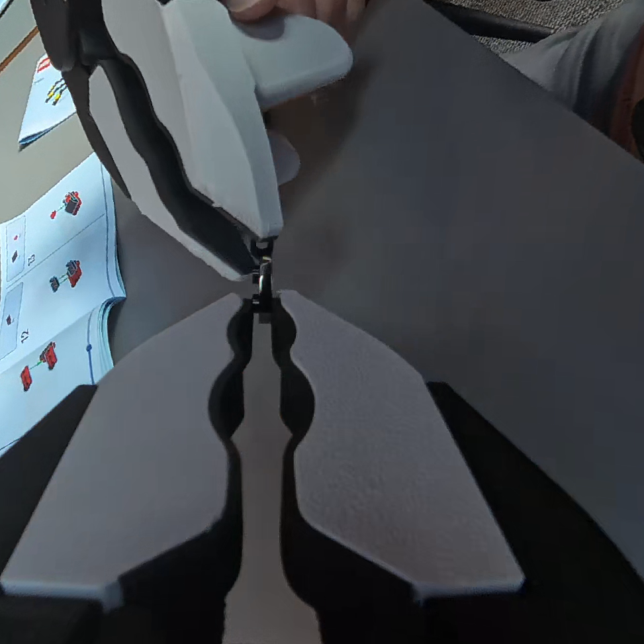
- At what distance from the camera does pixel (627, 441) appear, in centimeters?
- 15 cm.
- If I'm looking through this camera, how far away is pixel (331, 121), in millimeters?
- 251 mm.
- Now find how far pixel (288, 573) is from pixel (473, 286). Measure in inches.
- 5 in.
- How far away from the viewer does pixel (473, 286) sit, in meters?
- 0.19 m.
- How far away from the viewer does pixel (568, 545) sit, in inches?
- 3 in.
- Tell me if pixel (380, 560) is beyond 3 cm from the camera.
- Yes.
